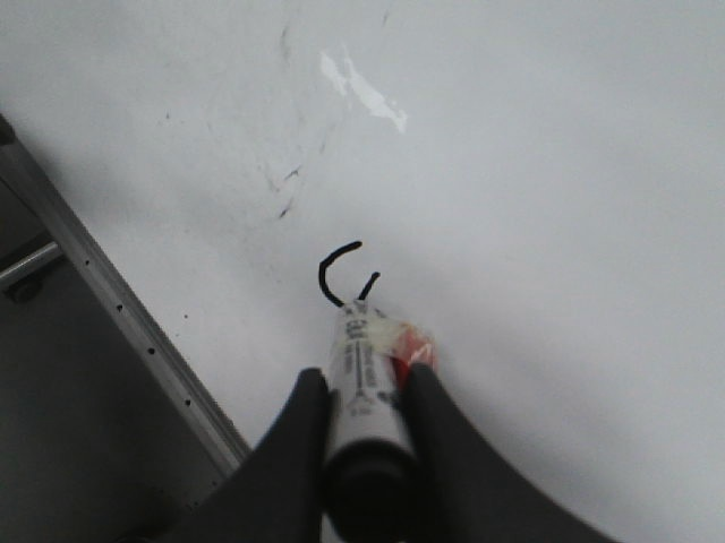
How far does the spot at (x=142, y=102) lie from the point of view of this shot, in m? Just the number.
0.262
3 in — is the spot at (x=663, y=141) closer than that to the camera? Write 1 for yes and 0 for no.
0
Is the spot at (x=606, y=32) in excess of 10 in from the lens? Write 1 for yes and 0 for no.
0
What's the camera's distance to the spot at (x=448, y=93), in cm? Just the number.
18.5
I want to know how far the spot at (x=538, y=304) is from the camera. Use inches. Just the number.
6.9
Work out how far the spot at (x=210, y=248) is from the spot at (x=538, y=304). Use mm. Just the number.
144
